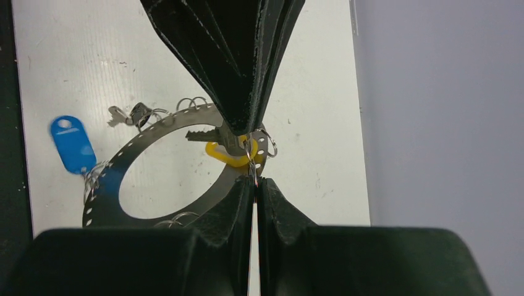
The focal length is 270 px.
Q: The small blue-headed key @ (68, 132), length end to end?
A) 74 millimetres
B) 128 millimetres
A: A)
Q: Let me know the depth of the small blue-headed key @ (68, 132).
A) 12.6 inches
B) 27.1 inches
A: A)
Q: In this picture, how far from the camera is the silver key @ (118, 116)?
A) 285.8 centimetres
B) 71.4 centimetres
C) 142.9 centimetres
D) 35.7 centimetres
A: D)
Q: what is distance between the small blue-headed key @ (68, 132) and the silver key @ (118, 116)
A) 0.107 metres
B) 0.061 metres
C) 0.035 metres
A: B)
